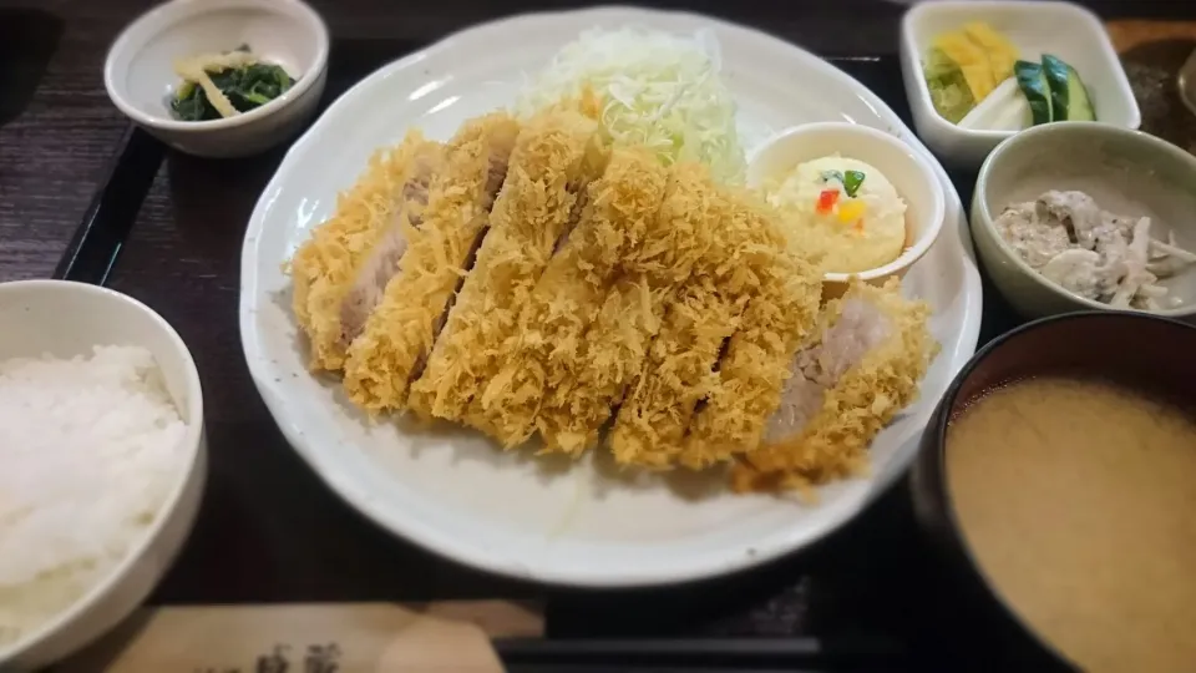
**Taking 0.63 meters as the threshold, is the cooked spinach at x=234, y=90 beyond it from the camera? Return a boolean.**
false

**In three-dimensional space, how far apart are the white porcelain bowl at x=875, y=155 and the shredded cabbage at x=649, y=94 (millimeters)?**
Roughly 90 millimeters.

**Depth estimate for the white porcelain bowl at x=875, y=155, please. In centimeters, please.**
43.6 centimeters, roughly.

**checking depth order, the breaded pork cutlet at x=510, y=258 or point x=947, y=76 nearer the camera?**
The breaded pork cutlet at x=510, y=258, I think.

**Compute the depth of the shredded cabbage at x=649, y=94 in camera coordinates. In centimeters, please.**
Around 45.8 centimeters.

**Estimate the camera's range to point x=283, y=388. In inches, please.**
14.5 inches, roughly.

